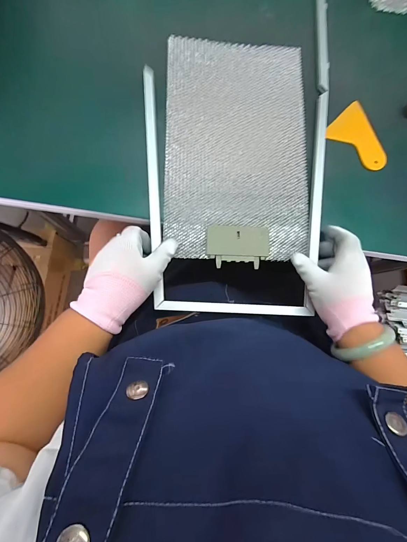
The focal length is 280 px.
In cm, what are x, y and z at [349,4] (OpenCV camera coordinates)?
(23.9, -43.5, 45.5)

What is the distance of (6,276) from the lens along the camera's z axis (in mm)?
674

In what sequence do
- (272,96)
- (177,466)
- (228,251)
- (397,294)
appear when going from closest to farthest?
(177,466) → (228,251) → (272,96) → (397,294)

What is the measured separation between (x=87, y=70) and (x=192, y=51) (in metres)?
0.20

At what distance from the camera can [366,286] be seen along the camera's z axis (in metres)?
0.33

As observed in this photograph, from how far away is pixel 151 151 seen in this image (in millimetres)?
378

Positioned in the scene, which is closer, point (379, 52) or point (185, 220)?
point (185, 220)

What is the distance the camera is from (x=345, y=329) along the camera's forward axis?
0.32 metres

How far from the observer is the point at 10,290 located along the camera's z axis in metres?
0.68

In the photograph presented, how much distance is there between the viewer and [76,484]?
0.428ft

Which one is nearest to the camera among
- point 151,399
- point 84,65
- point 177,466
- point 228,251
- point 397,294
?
point 177,466

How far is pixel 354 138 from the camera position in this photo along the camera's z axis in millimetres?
425

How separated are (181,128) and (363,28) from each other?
0.35 metres

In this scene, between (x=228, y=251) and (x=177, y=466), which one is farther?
(x=228, y=251)

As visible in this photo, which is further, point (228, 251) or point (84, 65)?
point (84, 65)

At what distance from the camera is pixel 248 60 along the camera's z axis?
42.4cm

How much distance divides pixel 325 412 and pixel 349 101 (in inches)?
17.73

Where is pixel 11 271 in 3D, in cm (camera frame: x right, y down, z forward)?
(-47.0, 0.1, 68.3)

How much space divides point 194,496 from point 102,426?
6.3 centimetres

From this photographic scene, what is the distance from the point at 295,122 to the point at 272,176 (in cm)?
9.2

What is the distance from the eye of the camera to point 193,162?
0.39 m

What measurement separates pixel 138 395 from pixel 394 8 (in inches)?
27.00

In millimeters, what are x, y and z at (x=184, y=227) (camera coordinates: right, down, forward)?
(-26, -60, 379)
